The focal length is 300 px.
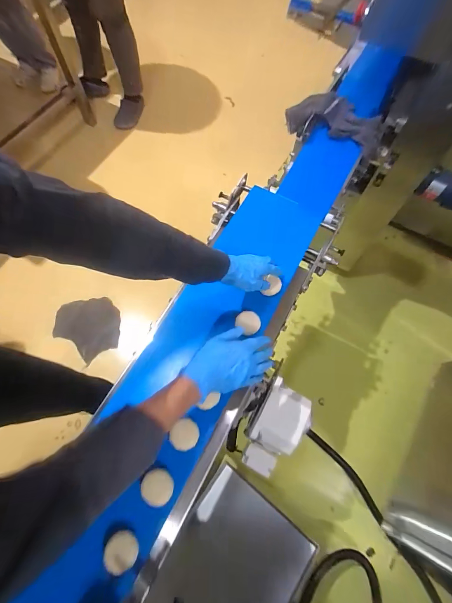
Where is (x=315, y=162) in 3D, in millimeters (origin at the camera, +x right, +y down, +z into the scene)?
(249, -386, 823)

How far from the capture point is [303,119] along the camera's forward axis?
845 millimetres

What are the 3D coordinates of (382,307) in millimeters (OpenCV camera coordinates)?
(738, 26, 1398)

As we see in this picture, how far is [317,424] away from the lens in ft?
3.828

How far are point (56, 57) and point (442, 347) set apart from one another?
9.318 ft

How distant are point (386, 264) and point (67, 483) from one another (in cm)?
151.0

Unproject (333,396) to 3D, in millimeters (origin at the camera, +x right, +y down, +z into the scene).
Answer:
(440, 393, 1219)

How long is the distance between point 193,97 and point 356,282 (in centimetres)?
193.1

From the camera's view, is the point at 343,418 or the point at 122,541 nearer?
the point at 122,541

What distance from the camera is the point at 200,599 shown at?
0.802m

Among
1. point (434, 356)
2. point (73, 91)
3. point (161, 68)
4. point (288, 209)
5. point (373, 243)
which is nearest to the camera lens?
point (288, 209)

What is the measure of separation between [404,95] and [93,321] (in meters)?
1.411

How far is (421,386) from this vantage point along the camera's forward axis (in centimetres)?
124.6

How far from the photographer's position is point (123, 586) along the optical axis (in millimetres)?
446

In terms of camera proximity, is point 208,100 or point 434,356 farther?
point 208,100

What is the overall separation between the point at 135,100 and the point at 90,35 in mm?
380

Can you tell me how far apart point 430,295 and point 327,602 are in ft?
4.446

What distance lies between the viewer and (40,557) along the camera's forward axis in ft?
0.830

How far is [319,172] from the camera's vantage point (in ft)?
2.683

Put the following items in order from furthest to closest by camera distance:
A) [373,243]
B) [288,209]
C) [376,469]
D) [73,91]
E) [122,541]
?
[73,91] > [373,243] > [376,469] > [288,209] > [122,541]

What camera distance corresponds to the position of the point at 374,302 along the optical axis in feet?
4.580

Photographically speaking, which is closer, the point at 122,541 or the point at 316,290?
the point at 122,541

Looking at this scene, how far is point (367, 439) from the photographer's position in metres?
1.154
